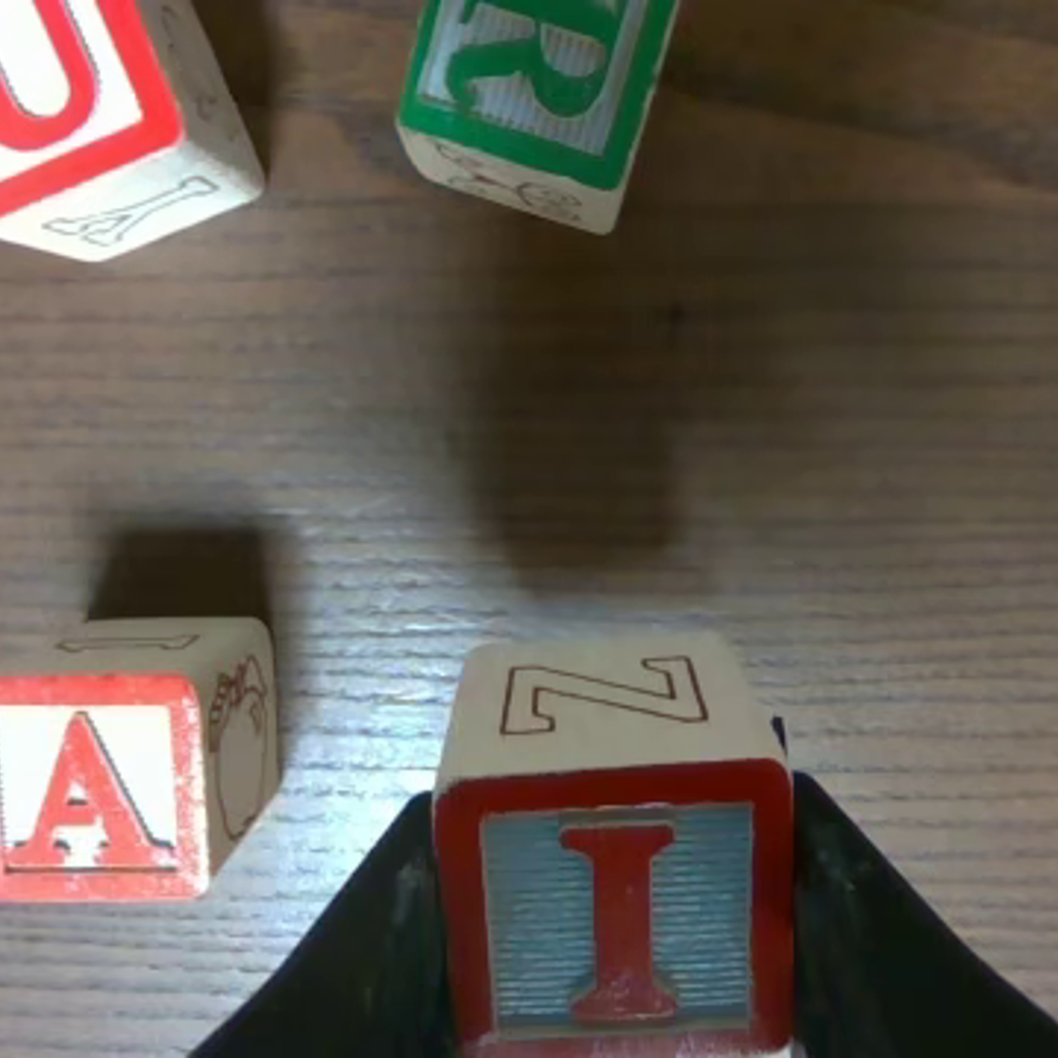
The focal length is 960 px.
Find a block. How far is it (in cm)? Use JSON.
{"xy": [119, 724], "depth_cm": 11.9}
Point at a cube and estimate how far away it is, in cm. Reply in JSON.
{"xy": [615, 789], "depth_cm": 8.0}
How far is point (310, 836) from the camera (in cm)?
15.4
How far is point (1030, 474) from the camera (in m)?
0.15
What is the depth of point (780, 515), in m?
0.15
